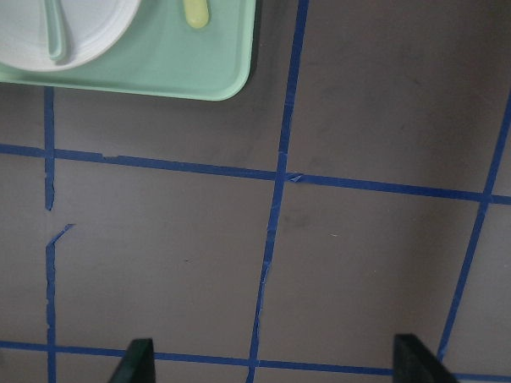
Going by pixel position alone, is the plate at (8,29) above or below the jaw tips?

Above

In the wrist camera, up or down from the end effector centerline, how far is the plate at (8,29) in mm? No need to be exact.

202 millimeters up

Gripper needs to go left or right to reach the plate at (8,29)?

Left

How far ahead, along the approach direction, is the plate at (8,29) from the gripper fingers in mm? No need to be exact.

233 millimeters

